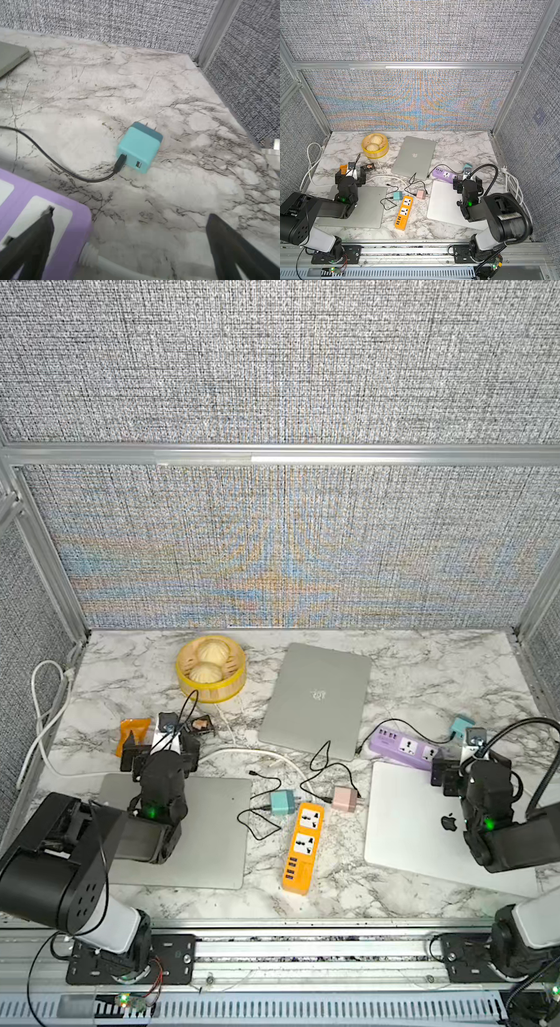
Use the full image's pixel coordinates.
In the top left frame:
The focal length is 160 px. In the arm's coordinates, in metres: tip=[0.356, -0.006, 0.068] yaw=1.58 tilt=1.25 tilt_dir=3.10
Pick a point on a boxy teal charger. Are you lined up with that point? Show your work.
Boxy teal charger: pixel (139, 147)
Going straight down, the gripper lands at: (121, 248)
Error right in the image ≈ 0.012 m
Error up in the image ≈ 0.085 m
Image right, in the arm's axes = (cos(yaw), sin(yaw)) = (cos(1.58), sin(1.58)) = (-0.009, 1.000)
Image up, in the arm's axes = (-sin(yaw), cos(yaw)) = (-1.000, -0.009)
Move = error right * image right + error up * image up = 0.012 * (-0.009, 1.000) + 0.085 * (-1.000, -0.009) = (-0.085, 0.011) m
Goal = tip + move = (0.356, -0.006) + (-0.085, 0.011) = (0.271, 0.005) m
Distance to move = sqrt((-0.085)^2 + 0.011^2) = 0.086 m
Lined up (within 0.02 m)? 0.086 >= 0.02, so no
